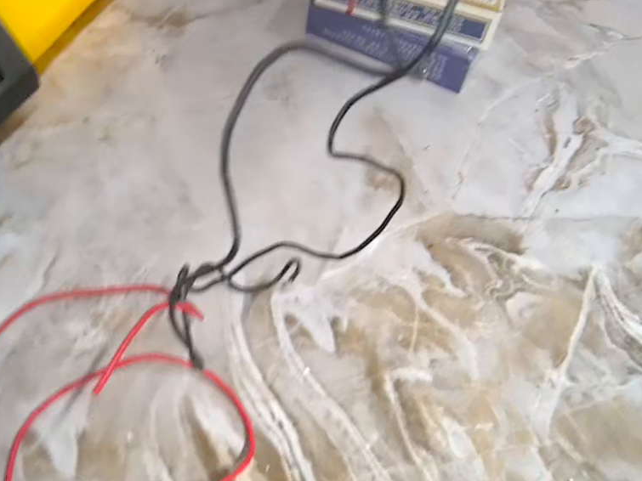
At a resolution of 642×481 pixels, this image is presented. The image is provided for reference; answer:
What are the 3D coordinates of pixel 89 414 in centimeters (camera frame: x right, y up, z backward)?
(-7.2, -5.1, -16.5)

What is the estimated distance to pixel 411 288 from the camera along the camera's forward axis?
0.223 m

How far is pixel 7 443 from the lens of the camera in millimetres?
154

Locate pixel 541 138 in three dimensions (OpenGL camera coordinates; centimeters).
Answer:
(10.4, 4.4, -30.1)

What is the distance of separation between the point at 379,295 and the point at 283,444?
0.069 metres

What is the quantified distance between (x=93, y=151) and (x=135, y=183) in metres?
0.025

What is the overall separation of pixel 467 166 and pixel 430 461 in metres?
0.141

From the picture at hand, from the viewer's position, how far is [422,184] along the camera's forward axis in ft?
0.865

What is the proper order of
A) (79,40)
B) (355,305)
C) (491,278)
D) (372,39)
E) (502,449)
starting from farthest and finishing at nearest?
(372,39)
(79,40)
(491,278)
(355,305)
(502,449)

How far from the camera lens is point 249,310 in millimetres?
202

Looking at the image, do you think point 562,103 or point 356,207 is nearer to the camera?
point 356,207

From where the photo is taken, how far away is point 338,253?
8.95 inches

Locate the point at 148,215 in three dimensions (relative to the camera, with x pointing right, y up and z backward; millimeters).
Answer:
(-69, 8, -222)

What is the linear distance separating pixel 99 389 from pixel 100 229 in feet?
0.214

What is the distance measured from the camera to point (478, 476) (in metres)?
0.178

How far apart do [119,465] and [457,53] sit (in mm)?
243

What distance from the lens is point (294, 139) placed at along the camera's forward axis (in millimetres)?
267

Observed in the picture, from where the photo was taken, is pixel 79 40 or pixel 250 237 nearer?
pixel 250 237

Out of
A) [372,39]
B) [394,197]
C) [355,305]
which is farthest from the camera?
[372,39]

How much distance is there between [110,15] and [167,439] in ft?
0.743

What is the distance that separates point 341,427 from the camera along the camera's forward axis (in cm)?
18.0

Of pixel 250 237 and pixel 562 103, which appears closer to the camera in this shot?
pixel 250 237

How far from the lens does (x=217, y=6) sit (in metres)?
0.329
